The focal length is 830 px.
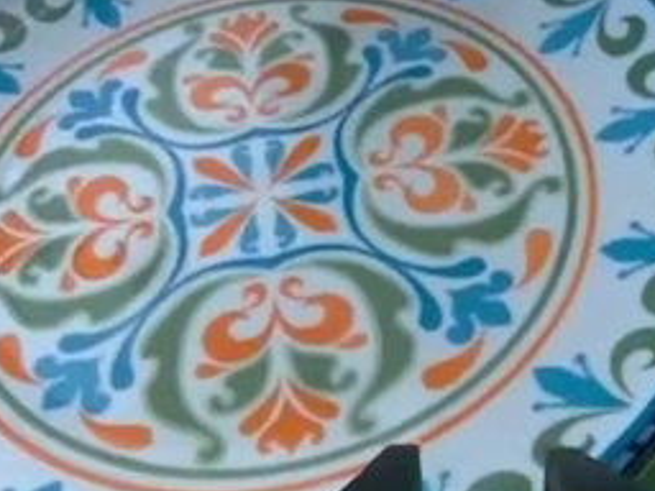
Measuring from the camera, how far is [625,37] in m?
0.196

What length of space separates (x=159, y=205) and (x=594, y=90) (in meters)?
0.104

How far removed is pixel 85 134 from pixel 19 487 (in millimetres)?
95

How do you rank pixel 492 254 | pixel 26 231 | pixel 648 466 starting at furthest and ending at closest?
pixel 26 231 > pixel 492 254 > pixel 648 466

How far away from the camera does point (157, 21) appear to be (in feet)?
0.780

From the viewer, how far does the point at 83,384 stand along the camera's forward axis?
0.553ft

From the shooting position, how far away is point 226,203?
0.195 m

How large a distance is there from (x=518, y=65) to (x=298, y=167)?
0.059m

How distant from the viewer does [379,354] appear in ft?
0.535

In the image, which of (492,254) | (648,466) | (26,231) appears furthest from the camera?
(26,231)

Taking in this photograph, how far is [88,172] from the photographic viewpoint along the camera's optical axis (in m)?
0.207

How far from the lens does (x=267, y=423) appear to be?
6.17 inches

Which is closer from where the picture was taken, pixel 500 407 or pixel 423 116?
pixel 500 407

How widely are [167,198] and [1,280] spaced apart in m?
0.040

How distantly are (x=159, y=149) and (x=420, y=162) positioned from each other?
0.064 metres

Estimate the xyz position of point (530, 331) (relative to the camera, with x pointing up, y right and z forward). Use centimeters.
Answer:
(-1.7, 4.0, 15.7)

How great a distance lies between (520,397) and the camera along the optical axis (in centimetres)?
14.8

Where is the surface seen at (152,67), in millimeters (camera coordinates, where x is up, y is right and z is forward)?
(46, -45, 228)

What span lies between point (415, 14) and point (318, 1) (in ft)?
0.092

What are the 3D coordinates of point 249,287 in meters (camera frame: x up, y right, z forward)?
(-0.009, -0.016, 0.179)

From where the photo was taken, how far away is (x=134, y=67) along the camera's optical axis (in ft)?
0.752

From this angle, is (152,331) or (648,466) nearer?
(648,466)

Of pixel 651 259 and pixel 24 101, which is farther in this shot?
pixel 24 101
